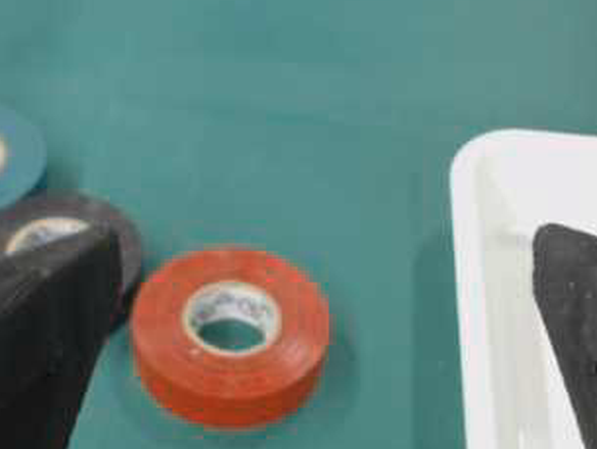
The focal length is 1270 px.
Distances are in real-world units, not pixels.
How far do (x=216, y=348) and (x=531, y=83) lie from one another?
22.5 cm

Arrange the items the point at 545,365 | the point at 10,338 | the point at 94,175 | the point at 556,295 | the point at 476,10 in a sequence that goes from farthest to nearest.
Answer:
the point at 476,10
the point at 94,175
the point at 545,365
the point at 556,295
the point at 10,338

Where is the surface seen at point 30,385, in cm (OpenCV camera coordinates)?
(-2.7, 1.6, 12.7)

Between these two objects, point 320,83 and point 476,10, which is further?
point 476,10

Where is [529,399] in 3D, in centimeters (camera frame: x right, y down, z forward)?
(8.6, 6.5, 47.2)

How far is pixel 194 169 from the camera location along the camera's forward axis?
545 mm

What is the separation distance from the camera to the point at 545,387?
477 mm

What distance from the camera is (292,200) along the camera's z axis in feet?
1.760

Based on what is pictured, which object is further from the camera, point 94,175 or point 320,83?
point 320,83

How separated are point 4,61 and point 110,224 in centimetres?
13.1

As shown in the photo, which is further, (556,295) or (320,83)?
(320,83)

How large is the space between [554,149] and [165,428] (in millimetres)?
192

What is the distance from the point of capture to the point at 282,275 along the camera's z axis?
1.583ft

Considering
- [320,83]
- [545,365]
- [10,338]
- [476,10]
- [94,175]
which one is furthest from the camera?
[476,10]

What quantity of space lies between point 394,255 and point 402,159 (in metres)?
0.059

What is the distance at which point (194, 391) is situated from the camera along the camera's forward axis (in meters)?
0.442

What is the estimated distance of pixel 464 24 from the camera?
635 millimetres

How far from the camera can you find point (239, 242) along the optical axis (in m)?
0.517

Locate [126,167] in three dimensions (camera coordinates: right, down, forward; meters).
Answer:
(-0.073, -0.024, 0.543)

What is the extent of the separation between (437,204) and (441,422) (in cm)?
11.4

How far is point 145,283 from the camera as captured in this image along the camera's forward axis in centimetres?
47.4

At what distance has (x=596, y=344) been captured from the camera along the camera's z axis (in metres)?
0.131

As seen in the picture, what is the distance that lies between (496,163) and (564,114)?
0.098 meters
